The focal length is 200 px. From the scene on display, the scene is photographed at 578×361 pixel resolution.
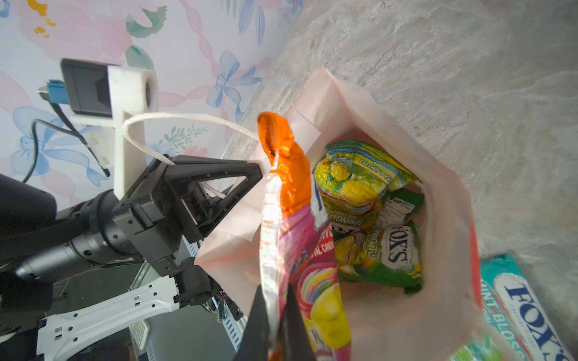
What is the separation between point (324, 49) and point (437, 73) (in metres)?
0.24

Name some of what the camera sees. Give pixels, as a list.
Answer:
- white string handle [175, 115]

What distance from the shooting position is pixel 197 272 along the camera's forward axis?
430 mm

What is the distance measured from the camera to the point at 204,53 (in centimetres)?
49.7

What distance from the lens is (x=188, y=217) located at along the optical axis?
6.86 inches

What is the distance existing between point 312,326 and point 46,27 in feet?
1.76

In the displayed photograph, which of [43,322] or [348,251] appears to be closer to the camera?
[348,251]

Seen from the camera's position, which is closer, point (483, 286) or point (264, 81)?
point (483, 286)

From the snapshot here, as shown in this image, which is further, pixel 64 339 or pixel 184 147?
pixel 184 147

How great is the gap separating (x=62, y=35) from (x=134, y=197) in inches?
16.01

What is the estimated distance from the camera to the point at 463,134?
1.009ft

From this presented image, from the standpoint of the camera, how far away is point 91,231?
16.1 centimetres

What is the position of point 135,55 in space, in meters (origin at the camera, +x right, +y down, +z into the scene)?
(-0.283, -0.241, 0.415)

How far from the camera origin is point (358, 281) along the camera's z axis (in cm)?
22.4

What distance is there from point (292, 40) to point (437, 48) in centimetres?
32.6

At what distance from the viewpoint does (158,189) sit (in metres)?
0.15

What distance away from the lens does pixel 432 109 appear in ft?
1.10

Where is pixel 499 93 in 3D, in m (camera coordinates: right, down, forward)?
(0.326, -0.117, 0.292)
